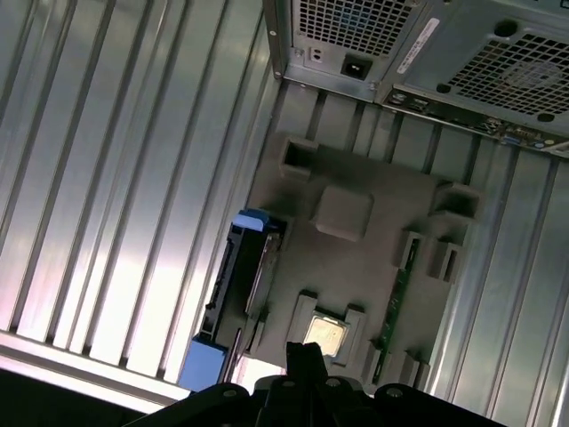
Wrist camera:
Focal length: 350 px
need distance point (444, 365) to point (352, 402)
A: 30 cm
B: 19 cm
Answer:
A
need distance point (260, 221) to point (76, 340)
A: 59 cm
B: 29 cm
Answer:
B
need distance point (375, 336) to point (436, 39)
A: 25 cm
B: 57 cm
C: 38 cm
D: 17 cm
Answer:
A
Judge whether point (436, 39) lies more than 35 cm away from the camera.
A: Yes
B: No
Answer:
B
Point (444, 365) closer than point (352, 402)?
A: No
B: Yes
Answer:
A
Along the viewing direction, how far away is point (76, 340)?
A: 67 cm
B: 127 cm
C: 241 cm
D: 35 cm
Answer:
D
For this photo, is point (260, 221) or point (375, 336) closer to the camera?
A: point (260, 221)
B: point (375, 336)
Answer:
A
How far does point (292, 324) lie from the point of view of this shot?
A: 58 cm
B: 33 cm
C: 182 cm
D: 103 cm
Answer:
B
